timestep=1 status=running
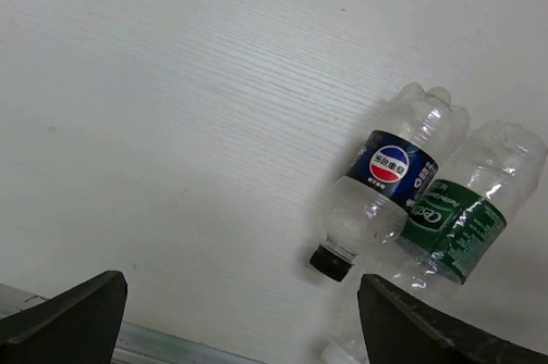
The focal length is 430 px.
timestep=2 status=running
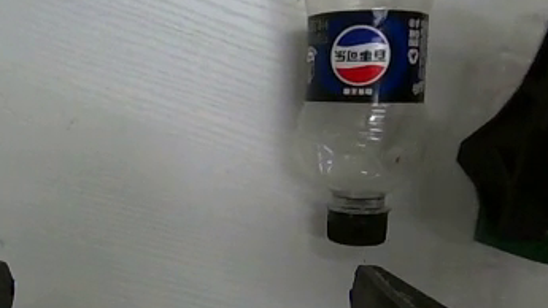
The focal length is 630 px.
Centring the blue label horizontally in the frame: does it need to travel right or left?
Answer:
Left.
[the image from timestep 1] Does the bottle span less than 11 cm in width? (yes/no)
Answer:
Yes.
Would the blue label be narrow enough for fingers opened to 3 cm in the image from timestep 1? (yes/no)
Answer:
No.
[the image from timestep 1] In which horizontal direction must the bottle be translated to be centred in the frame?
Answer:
Left.
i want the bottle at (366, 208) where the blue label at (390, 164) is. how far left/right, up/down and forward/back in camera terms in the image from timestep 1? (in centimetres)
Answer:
Right: 1.6 cm, up: 3.1 cm, back: 0.6 cm.
